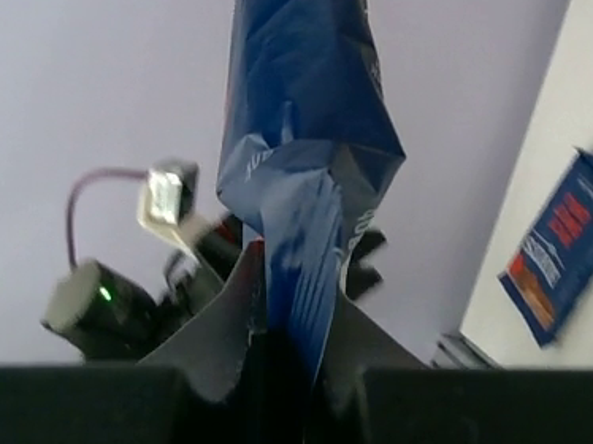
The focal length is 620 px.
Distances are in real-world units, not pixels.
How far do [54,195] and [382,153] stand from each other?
82.2 cm

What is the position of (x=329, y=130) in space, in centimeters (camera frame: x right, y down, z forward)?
(0.5, -1.4, 9.8)

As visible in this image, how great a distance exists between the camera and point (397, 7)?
0.865 meters

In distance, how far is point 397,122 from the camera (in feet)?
2.928

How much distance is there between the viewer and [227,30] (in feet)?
2.768

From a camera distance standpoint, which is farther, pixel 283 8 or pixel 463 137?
pixel 463 137

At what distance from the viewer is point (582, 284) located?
0.651 metres

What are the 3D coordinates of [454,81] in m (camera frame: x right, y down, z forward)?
(0.230, -0.205, 0.895)

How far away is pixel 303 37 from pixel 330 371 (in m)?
0.061

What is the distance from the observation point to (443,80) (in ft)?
2.926

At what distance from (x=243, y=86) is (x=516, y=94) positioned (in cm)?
88.4

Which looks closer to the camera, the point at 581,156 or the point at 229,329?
the point at 229,329

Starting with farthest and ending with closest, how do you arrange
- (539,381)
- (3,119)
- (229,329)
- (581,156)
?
(3,119), (581,156), (229,329), (539,381)

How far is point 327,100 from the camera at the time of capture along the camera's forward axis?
10.1 cm

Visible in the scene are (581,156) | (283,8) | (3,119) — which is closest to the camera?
(283,8)

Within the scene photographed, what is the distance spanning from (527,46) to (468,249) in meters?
0.314

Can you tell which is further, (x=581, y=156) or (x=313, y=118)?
(x=581, y=156)

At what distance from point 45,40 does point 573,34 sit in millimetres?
713

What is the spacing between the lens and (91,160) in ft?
2.773

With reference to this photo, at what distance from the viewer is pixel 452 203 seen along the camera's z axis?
0.924m

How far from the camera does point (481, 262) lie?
946mm

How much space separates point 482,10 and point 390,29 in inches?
5.59

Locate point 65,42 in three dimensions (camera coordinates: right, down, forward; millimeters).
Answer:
(-311, -242, 815)
